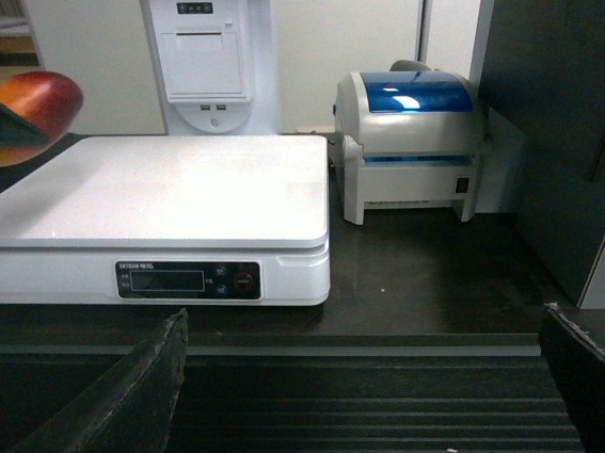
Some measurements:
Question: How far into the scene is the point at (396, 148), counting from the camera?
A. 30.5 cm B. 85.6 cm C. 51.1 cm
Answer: C

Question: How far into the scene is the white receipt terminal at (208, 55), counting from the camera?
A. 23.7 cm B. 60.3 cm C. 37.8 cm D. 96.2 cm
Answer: B

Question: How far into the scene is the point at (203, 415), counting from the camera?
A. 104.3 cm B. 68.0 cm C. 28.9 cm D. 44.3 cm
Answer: D

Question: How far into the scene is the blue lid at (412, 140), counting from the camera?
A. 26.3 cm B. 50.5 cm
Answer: B

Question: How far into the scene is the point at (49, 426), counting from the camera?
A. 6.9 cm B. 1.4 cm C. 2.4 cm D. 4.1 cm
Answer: A

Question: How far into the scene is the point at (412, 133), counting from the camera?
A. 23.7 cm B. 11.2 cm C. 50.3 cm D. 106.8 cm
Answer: C

